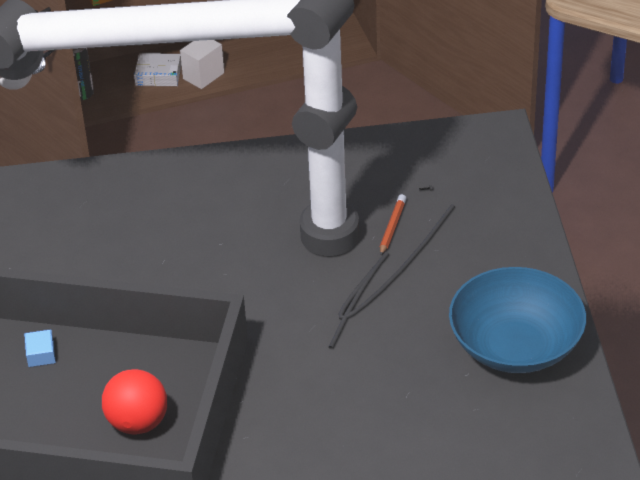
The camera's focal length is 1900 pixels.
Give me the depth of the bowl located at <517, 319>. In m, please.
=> The camera is 2.21 m from the bowl located at <517, 319>.
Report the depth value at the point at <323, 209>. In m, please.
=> Roughly 2.26 m.
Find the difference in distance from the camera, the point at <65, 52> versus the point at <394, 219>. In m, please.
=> Approximately 0.94 m.
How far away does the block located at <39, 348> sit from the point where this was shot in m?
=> That's 2.17 m.
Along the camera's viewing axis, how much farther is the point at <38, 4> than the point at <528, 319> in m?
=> Roughly 1.05 m farther from the camera.
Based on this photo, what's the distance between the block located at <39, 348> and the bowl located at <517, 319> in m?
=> 0.55 m
